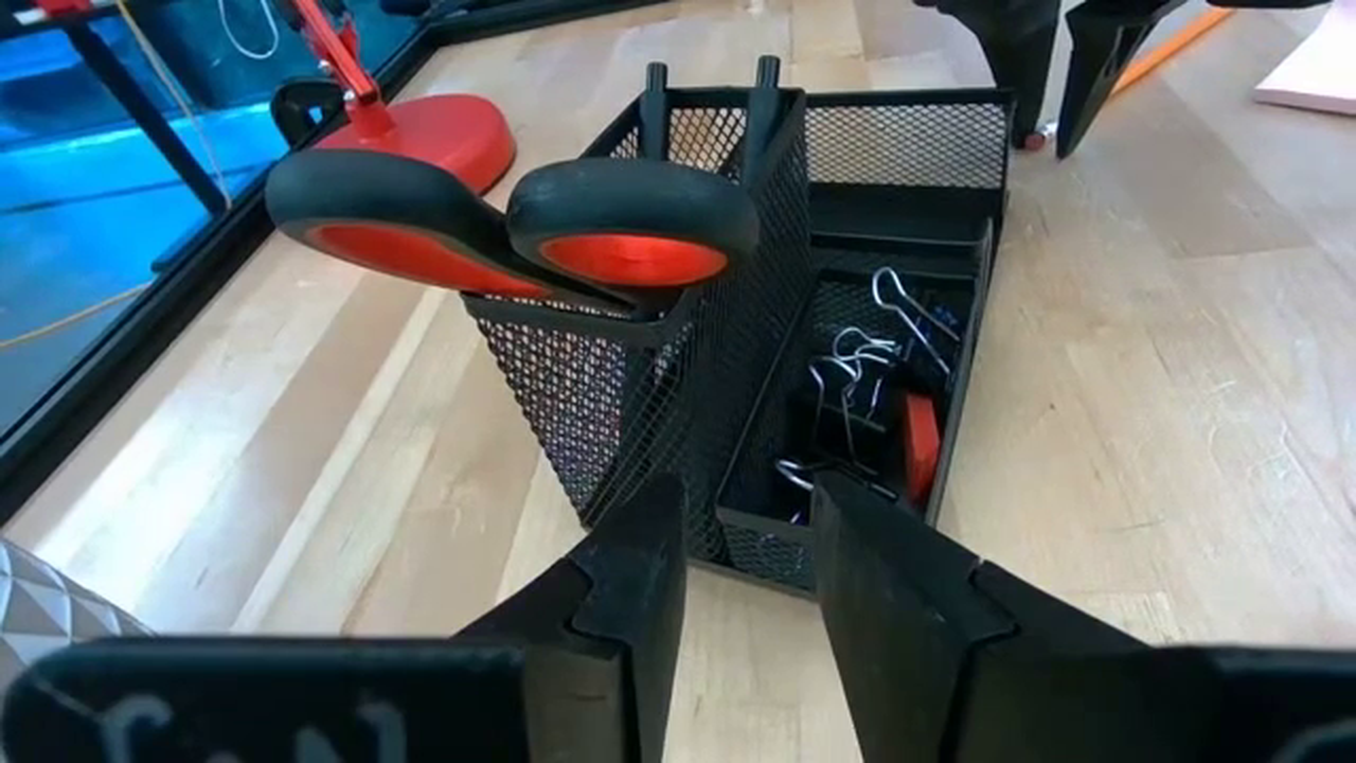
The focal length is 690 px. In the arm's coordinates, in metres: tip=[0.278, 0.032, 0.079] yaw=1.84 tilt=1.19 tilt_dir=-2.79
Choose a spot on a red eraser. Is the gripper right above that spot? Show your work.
Red eraser: pixel (920, 446)
Where the gripper would land: (795, 728)
Offset right in the picture ≈ 0.046 m
Offset up in the picture ≈ 0.067 m
Picture right, in the arm's axes = (cos(yaw), sin(yaw)) = (cos(1.84), sin(1.84)) = (-0.266, 0.964)
Picture up, in the arm's axes = (-sin(yaw), cos(yaw)) = (-0.964, -0.266)
Move = offset right × picture right + offset up × picture up = 0.046 × (-0.266, 0.964) + 0.067 × (-0.964, -0.266) = (-0.077, 0.027) m
Target = tip + move = (0.278, 0.032) + (-0.077, 0.027) = (0.201, 0.059) m
Distance to move = √((-0.077)² + 0.027²) = 0.082 m
Lined up (within 0.02 m)? 0.082 ≥ 0.02, so no
